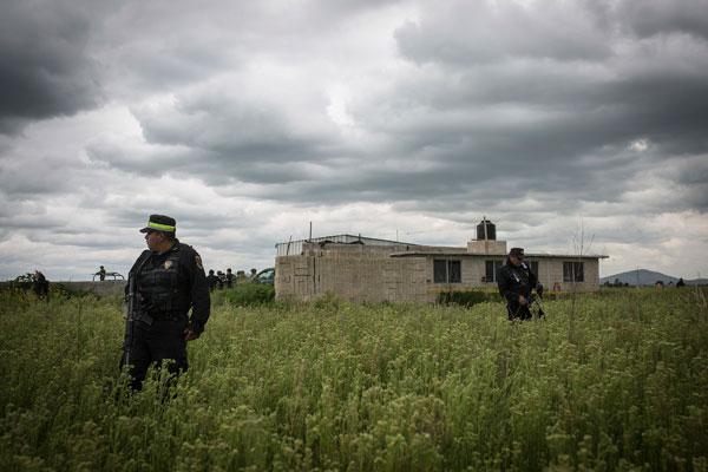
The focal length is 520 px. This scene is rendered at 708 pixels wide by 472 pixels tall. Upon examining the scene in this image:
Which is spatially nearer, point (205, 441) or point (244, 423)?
point (244, 423)

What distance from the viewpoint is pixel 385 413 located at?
13.4ft

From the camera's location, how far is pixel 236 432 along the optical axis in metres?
3.83

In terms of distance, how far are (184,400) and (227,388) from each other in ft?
1.47

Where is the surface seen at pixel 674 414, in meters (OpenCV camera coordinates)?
(2.65, 1.48, 4.34)

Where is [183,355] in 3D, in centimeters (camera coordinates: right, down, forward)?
(-180, 127, 555)

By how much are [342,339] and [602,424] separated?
399 centimetres

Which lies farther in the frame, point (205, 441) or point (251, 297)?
point (251, 297)

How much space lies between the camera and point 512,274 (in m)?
9.38

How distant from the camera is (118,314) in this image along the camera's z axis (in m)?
12.2

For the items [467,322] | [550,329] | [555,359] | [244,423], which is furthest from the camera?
[467,322]

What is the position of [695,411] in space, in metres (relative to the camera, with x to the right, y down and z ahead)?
(2.42, 1.24, 3.71)

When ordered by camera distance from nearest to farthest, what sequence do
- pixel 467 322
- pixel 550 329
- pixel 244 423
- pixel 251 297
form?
pixel 244 423, pixel 550 329, pixel 467 322, pixel 251 297

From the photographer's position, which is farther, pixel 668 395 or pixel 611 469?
pixel 668 395

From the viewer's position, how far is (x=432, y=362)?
6020 mm

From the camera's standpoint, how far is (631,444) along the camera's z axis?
3.97 meters

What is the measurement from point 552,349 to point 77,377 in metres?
5.23

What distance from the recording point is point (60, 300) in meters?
15.4

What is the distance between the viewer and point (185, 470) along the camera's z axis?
11.1 ft

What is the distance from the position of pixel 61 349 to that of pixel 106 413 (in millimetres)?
2309

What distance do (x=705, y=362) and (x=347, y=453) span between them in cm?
408

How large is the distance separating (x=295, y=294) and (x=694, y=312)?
471 inches

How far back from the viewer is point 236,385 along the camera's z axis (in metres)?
5.66
